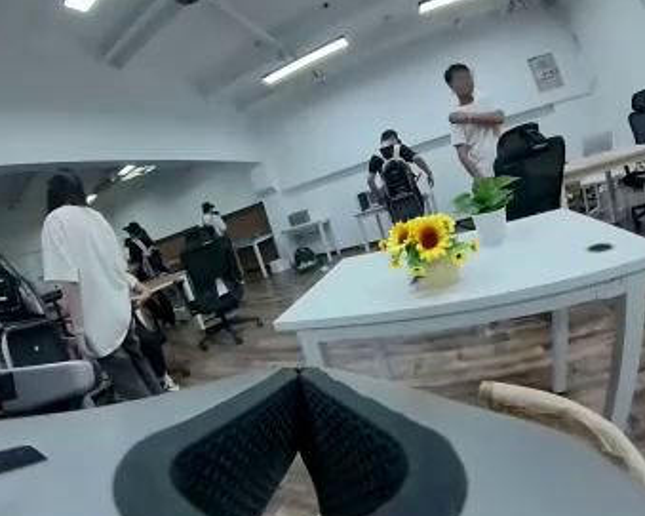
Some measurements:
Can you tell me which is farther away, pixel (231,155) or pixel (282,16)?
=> Pixel (231,155) is deeper.
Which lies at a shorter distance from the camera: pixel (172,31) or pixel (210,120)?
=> That would be pixel (172,31).
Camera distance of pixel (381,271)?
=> It's about 0.92 metres away.
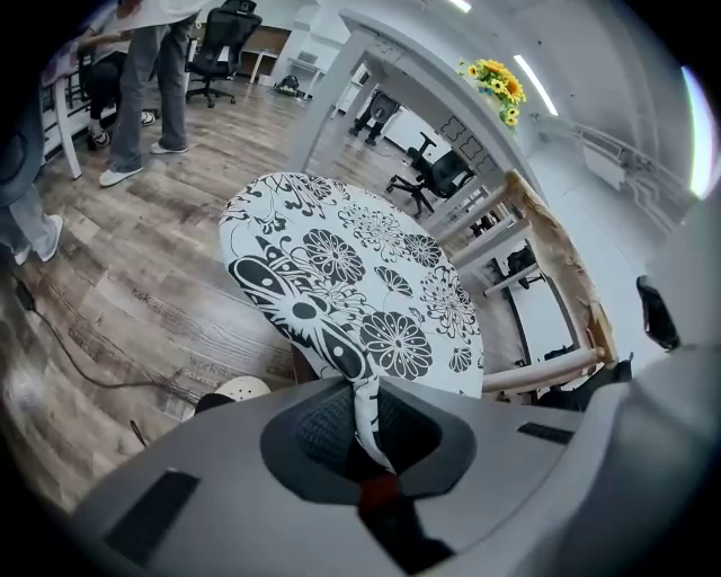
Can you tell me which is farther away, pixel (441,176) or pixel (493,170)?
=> Pixel (441,176) is deeper.
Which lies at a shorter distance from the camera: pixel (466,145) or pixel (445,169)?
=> That would be pixel (466,145).
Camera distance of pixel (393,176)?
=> It's about 1.85 metres away.
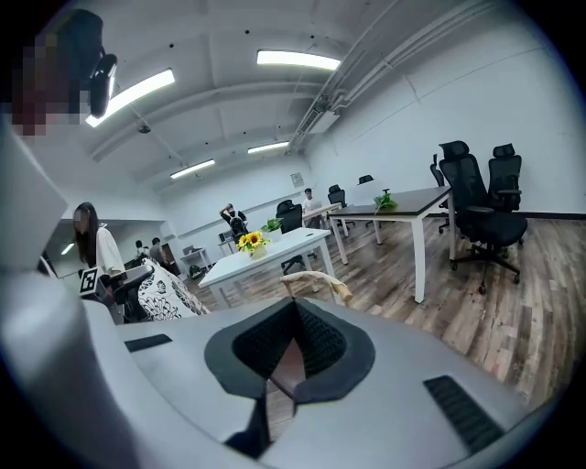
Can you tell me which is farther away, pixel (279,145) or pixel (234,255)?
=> Pixel (279,145) is deeper.
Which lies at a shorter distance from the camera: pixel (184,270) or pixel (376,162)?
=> That would be pixel (376,162).
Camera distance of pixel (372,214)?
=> It's about 1.01 metres away.
